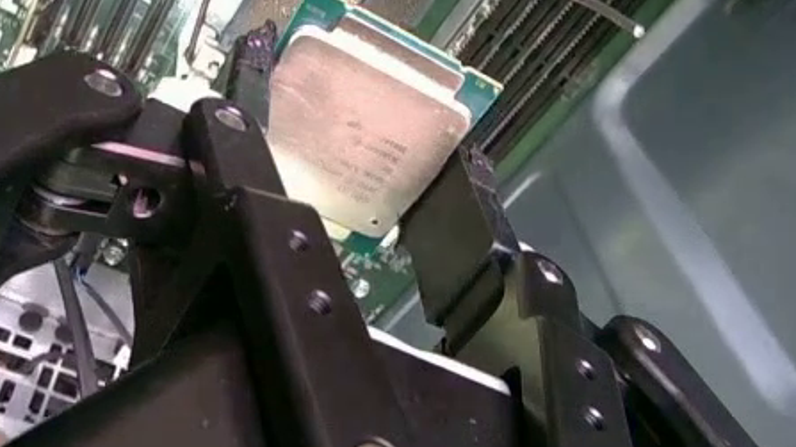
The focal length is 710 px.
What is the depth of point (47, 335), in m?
0.317
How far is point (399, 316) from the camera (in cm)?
29.2
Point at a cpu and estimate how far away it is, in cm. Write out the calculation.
Position in the image: (342, 109)
Edge pixels: (273, 73), (440, 169)
Span in the image = sqrt((440 - 273)^2 + (169 - 73)^2) = 193 px
Actual span: about 4.2 cm
Distance = focal length * actual span / span in the image = 710 * 4.2 / 193 = 15.5 cm
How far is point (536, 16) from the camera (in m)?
0.219
